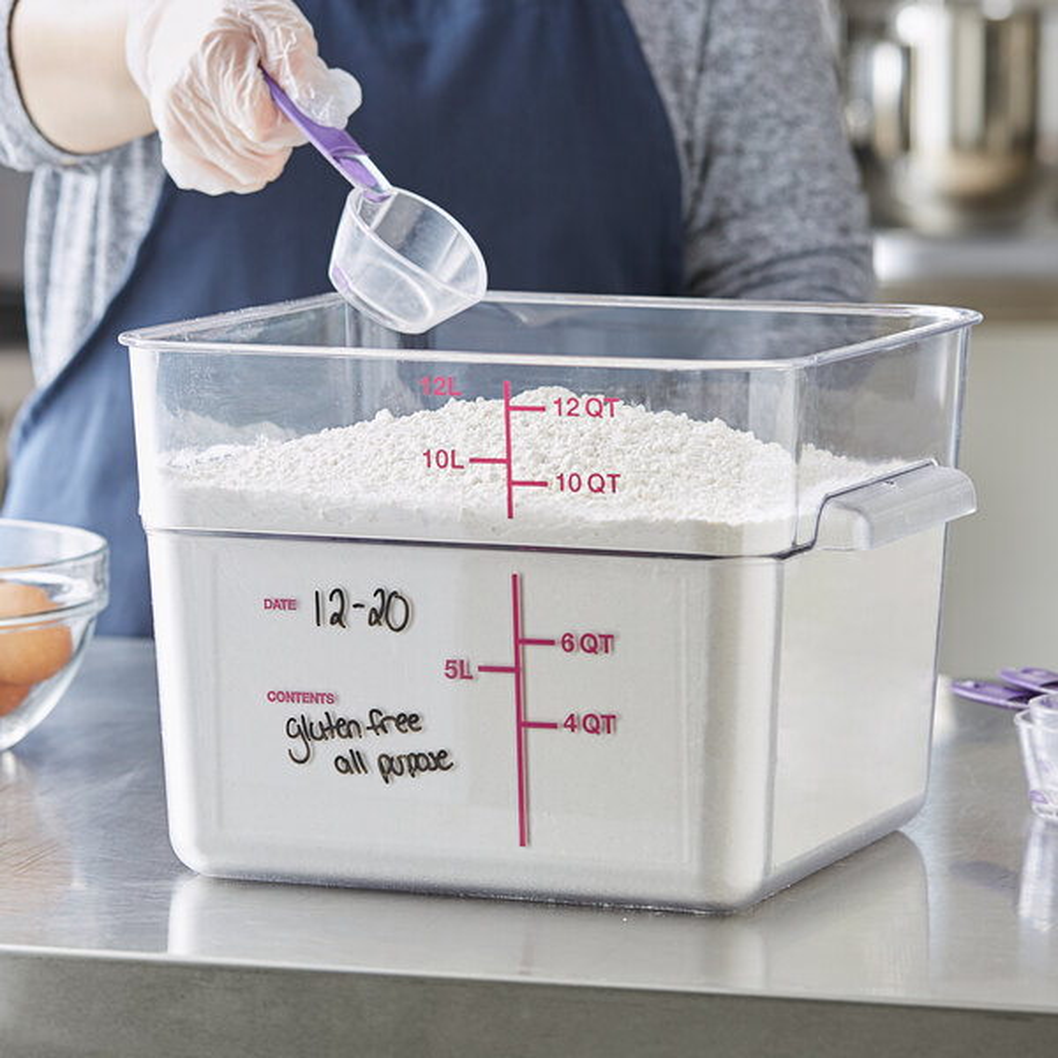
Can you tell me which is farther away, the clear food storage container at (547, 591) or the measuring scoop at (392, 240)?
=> The measuring scoop is more distant.
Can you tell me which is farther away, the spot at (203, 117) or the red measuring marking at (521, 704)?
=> The spot at (203, 117) is more distant.
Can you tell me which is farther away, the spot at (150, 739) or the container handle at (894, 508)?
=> The spot at (150, 739) is more distant.
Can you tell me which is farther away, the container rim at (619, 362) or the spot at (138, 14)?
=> The spot at (138, 14) is more distant.
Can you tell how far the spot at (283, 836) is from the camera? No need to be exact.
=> 102 cm from the camera.
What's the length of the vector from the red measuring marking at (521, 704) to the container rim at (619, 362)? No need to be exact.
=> About 14 cm, straight-line.
